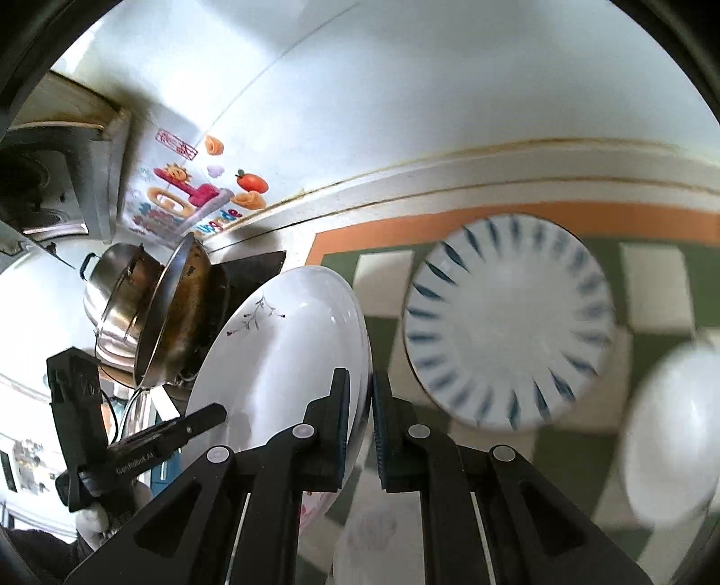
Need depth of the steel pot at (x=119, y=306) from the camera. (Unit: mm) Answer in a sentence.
The steel pot at (x=119, y=306) sits about 520 mm away.

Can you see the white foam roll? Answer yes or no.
no

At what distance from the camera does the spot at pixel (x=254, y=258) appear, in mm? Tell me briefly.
Around 516 mm.

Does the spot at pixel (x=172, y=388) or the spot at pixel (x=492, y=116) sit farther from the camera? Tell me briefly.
the spot at pixel (x=172, y=388)

